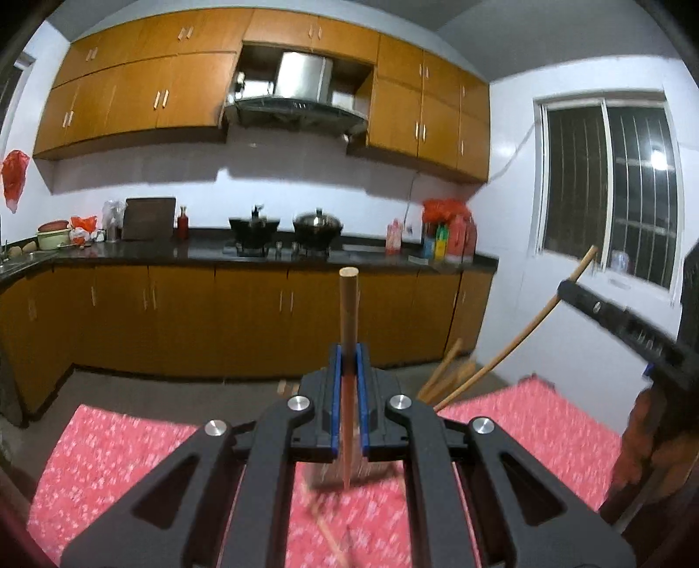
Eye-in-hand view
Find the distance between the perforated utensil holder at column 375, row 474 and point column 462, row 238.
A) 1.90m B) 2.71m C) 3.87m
A) 1.90m
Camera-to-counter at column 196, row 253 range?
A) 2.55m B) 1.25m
B) 1.25m
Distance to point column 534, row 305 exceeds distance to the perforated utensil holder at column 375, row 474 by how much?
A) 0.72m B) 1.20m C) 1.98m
B) 1.20m
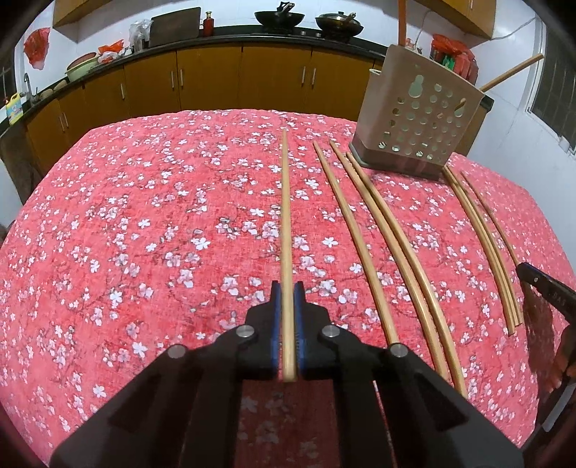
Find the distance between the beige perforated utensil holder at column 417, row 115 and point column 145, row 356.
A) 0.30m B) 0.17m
A) 0.30m
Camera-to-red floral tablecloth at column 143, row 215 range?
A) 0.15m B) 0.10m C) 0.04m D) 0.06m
A) 0.15m
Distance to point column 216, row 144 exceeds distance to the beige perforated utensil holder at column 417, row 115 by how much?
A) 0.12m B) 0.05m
B) 0.05m
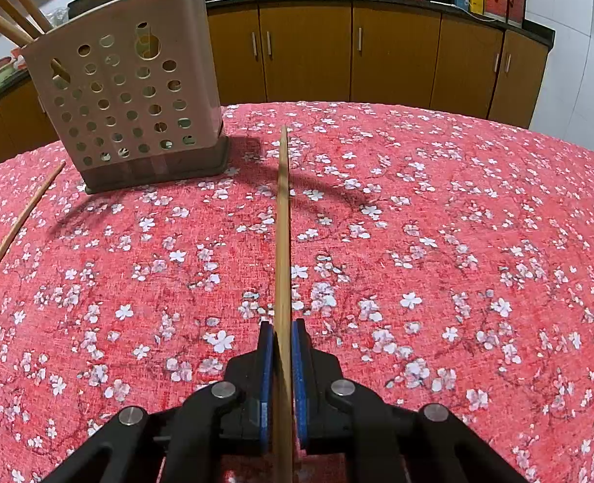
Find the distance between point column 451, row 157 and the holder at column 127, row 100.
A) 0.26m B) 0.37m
A) 0.26m
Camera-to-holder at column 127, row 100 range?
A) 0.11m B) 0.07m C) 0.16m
C) 0.16m
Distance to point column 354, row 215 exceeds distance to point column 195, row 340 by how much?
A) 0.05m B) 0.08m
A) 0.05m
